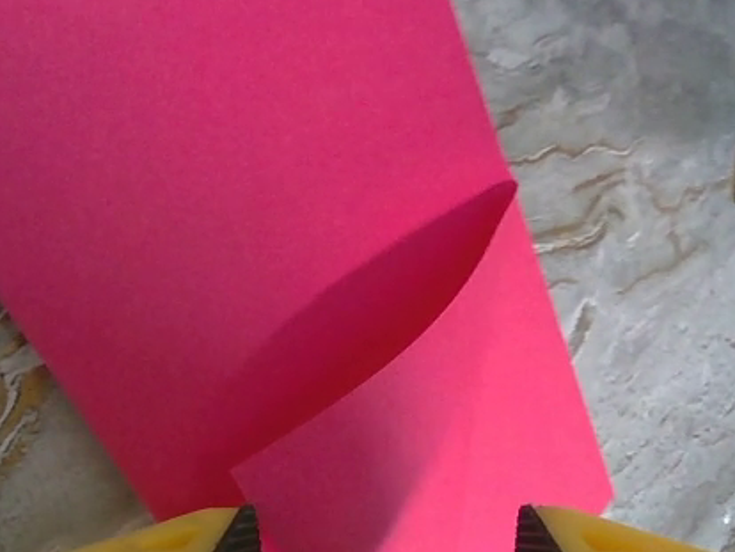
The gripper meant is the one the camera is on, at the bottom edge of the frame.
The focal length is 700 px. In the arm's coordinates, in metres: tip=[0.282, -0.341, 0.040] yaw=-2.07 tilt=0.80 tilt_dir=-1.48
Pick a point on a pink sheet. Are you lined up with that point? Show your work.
Pink sheet: pixel (174, 86)
Where the gripper would land if lowered vertically: (307, 506)
Gap right in the picture ≈ -0.019 m
Gap up in the picture ≈ 0.062 m
Picture right, in the arm's axes = (cos(yaw), sin(yaw)) = (cos(-2.07), sin(-2.07)) = (-0.479, -0.878)
Picture up, in the arm's axes = (-sin(yaw), cos(yaw)) = (0.878, -0.479)
Move = gap right * picture right + gap up * picture up = -0.019 * (-0.479, -0.878) + 0.062 * (0.878, -0.479) = (0.064, -0.013) m
Goal = tip + move = (0.282, -0.341) + (0.064, -0.013) = (0.346, -0.354) m
Distance to move = sqrt(0.064^2 + (-0.013)^2) = 0.065 m
Lined up (within 0.02 m)? 0.065 >= 0.02, so no
